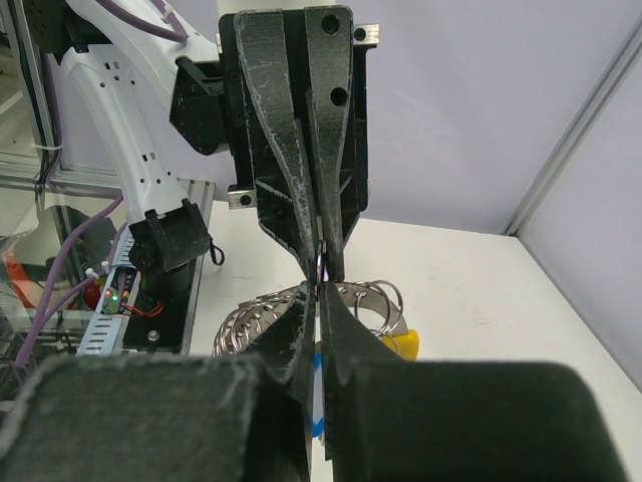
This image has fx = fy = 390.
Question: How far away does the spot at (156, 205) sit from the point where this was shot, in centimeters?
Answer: 45.3 cm

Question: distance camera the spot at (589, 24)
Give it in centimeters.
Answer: 69.1 cm

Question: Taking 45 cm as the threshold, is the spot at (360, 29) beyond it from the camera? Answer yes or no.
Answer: no

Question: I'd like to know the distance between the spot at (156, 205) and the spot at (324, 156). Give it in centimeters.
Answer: 35.3 cm

